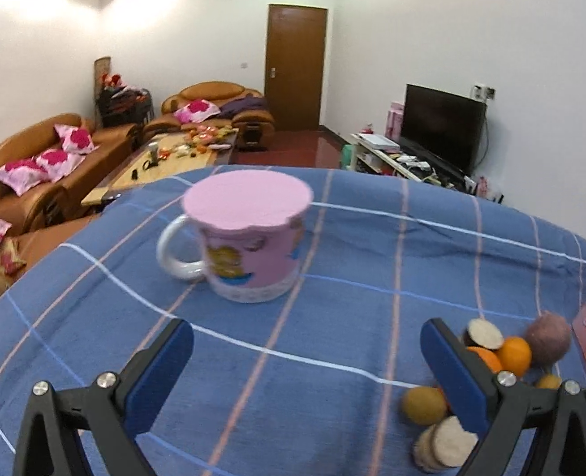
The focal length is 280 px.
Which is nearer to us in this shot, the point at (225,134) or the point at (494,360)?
The closer one is the point at (494,360).
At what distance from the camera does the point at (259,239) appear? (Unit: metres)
0.186 m, roughly.
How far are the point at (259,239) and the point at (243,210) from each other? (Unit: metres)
Roughly 0.024 m.
